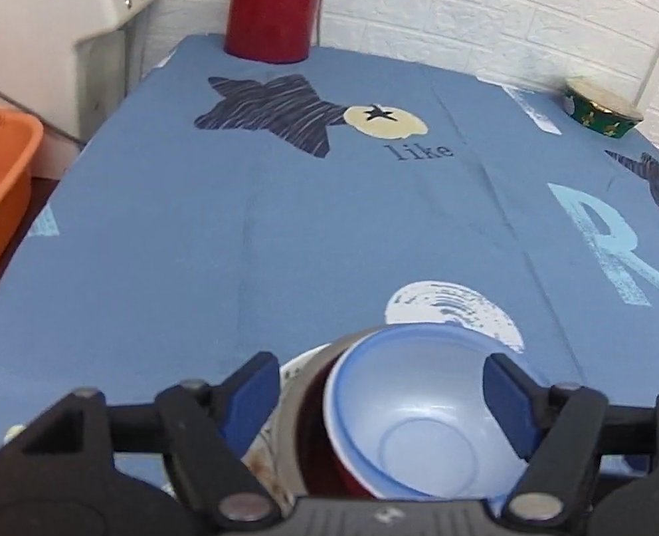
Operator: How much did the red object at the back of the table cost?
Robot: I can't tell what it cost from a photo.
Operator: How far does the green bowl at column 604, row 108 lie from the point of view of this shot (cm)?
Robot: 70.2 cm.
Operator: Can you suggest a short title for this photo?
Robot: Gripper over nested bowls
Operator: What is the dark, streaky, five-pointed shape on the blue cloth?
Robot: It's a star printed on the cloth.
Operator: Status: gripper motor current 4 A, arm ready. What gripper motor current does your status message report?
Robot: The status message reports a gripper motor current of 4 A.
